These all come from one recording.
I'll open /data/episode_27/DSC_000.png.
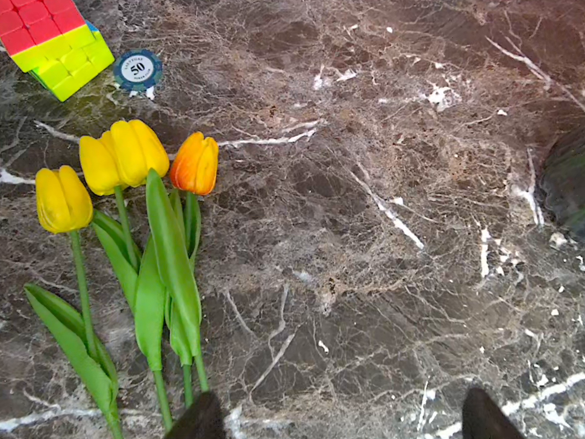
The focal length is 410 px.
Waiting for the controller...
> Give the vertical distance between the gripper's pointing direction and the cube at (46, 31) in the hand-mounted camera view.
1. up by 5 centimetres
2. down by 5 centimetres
1. up by 5 centimetres
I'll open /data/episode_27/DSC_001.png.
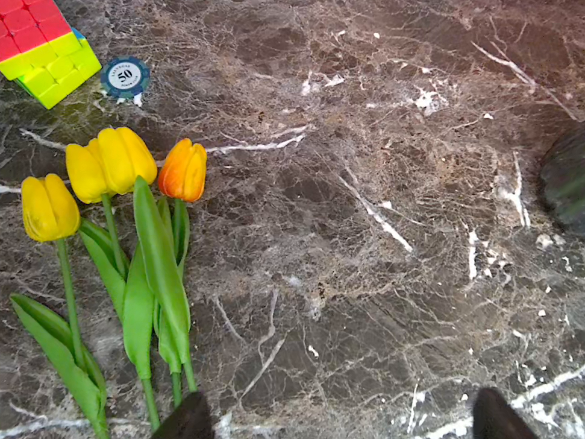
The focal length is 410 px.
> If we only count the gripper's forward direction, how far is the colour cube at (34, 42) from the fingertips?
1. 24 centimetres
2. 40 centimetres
1. 24 centimetres
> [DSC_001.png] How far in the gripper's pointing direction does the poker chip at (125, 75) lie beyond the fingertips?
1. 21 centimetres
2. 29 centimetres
2. 29 centimetres
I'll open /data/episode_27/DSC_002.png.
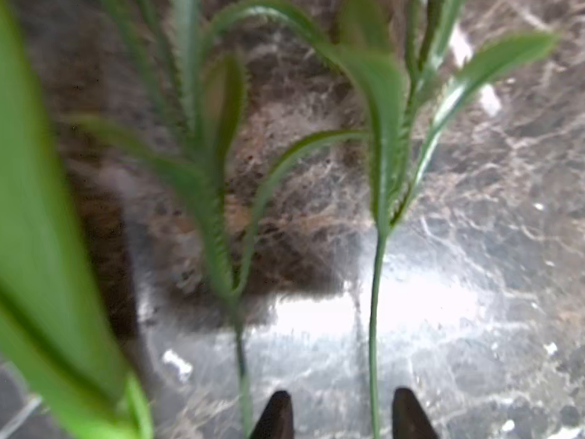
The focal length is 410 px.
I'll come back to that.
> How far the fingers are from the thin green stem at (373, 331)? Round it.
3 centimetres
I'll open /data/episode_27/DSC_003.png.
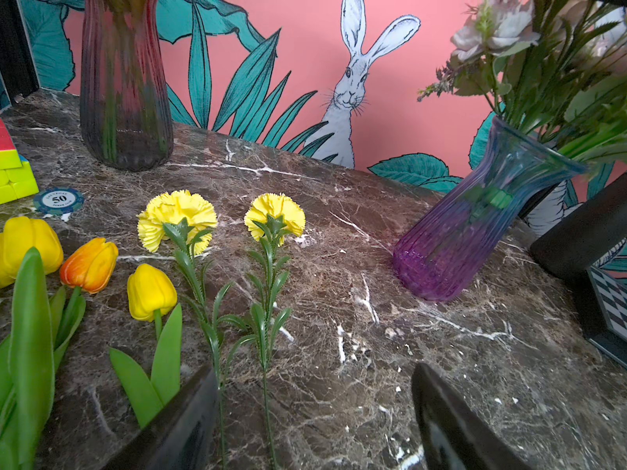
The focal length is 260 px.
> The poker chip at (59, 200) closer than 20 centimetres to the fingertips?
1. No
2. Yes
1. No
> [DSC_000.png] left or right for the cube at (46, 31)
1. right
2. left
2. left
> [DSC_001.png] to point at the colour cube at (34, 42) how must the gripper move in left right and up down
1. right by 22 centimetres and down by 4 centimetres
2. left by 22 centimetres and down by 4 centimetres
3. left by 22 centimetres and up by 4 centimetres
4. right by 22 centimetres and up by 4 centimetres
3. left by 22 centimetres and up by 4 centimetres
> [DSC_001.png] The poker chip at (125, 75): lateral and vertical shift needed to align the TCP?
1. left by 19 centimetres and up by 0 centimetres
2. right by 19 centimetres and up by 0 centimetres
1. left by 19 centimetres and up by 0 centimetres
